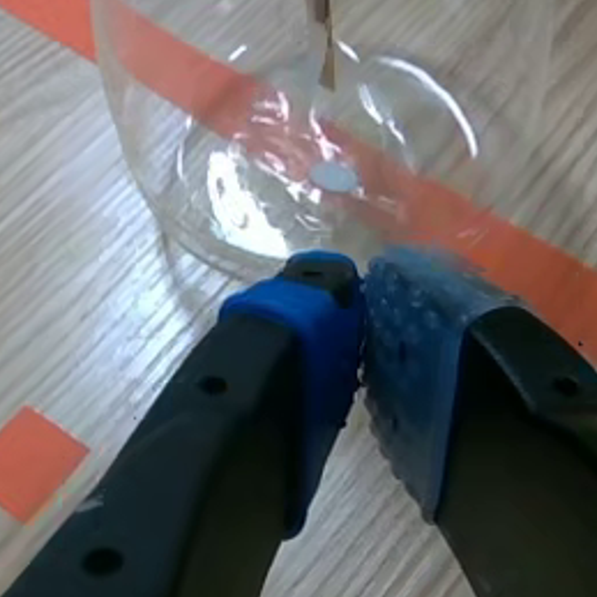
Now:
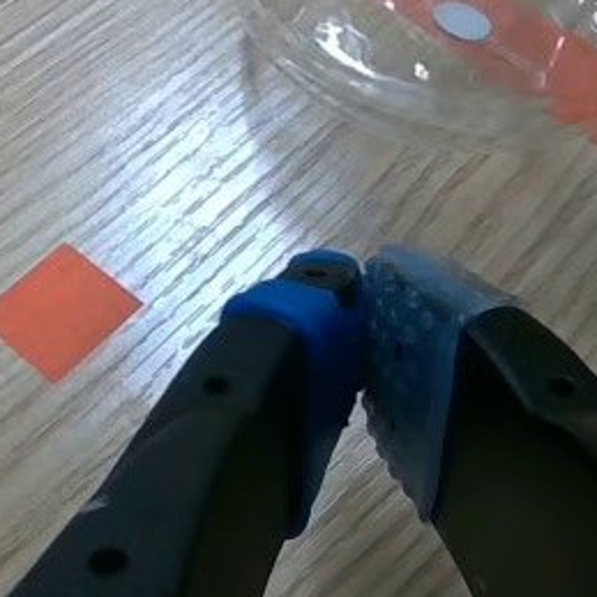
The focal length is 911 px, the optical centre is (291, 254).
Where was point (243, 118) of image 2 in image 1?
[161, 282]
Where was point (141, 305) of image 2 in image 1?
[89, 451]
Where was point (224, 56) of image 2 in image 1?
[143, 228]
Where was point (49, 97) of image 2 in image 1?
[2, 281]
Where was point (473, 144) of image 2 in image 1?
hidden
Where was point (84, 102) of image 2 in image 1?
[30, 282]
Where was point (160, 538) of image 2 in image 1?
on the gripper
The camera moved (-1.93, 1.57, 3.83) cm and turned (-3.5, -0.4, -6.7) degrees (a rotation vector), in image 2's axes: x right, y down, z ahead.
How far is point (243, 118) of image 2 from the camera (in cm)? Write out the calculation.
In image 1: (161, 282)
Lens distortion: small
Without the rotation = (161, 282) rotated by (3.5, 0.4, 6.7) degrees = (168, 211)
Parallax in y = 211 - 118 = 93 px
Pixels from centre = 211 - 254 = -43 px
Depth = (focal length * move down - pixels from centre * move ahead) / parallax = (911 * 1.57 - (-43) * 3.83) / 93 = (1430.27 - (-164.69)) / 93 = 1594.96 / 93 = 17.2 cm
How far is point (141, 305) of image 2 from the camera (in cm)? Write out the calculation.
In image 1: (89, 451)
Lens distortion: small
Without the rotation = (89, 451) rotated by (3.5, 0.4, 6.7) degrees = (80, 369)
Parallax in y = 369 - 305 = 64 px
Pixels from centre = 369 - 254 = 115 px
Depth = (focal length * move down - pixels from centre * move ahead) / parallax = (911 * 1.57 - 115 * 3.83) / 64 = (1430.27 - 440.45) / 64 = 989.82 / 64 = 15.5 cm
